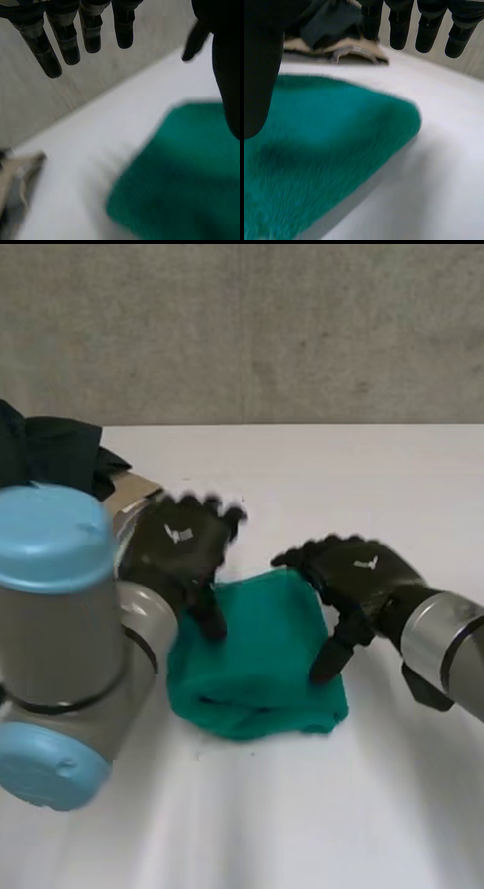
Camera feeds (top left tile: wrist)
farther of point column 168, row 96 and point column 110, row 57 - point column 110, row 57
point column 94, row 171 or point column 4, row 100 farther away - point column 4, row 100
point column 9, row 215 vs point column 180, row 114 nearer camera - point column 9, row 215
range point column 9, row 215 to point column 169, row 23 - 81 centimeters
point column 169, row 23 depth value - 78 centimeters
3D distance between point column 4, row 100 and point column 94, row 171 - 43 centimeters
